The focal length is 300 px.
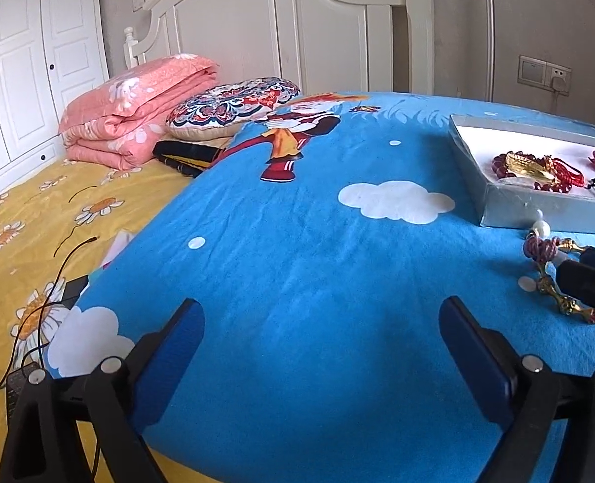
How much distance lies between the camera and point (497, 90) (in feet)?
2.22

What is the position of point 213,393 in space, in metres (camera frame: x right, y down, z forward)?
(-0.038, 0.069, 0.122)

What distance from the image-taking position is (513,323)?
123mm

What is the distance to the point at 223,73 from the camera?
1.09 meters

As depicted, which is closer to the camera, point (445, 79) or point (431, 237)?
point (431, 237)

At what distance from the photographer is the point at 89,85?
4.876ft

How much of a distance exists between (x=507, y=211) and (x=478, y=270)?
5.4cm

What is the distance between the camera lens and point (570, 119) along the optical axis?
0.39 metres

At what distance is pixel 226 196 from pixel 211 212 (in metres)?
0.03

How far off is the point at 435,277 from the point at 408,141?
210 millimetres

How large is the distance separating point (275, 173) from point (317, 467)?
247 mm

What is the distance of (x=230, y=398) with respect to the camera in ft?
0.39

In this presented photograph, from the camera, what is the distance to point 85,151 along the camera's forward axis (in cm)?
99.2

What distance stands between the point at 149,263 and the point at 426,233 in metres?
0.19

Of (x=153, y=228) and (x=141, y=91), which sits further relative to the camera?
(x=141, y=91)

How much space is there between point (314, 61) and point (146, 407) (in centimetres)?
104.3

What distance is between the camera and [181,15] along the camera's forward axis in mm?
1006

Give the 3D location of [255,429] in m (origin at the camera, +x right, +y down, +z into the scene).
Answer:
(-0.018, 0.077, 0.107)

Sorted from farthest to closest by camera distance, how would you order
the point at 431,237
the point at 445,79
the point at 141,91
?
the point at 141,91 → the point at 445,79 → the point at 431,237

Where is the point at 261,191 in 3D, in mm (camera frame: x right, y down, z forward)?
(-31, -43, 260)

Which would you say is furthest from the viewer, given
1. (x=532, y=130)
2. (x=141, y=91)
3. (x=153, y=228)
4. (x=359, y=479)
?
(x=141, y=91)

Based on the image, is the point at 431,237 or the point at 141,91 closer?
the point at 431,237

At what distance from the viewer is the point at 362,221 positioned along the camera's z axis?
208 millimetres
